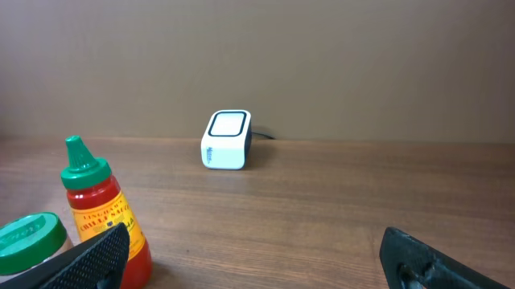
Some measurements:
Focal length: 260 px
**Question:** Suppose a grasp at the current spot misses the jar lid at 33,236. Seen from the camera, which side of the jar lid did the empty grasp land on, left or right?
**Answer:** right

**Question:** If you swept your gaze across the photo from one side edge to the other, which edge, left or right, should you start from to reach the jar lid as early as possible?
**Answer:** left

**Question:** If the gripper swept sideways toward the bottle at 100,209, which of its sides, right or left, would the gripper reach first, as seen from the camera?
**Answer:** right

